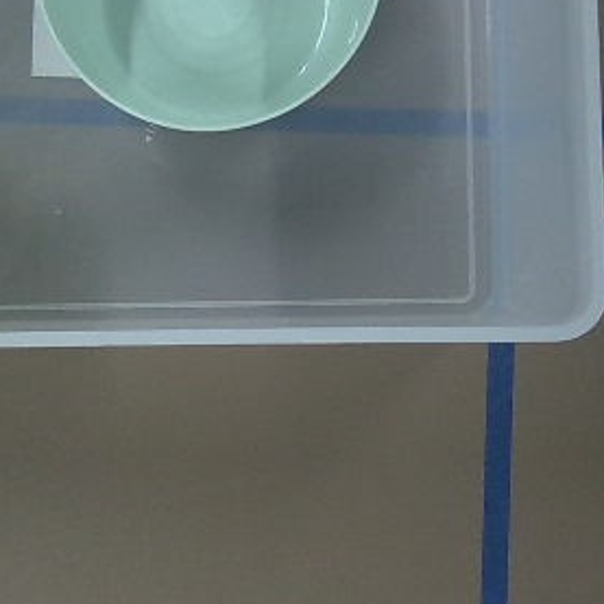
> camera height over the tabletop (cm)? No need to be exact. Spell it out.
Thirty-eight centimetres.
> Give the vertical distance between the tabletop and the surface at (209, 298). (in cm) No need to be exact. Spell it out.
Zero centimetres.
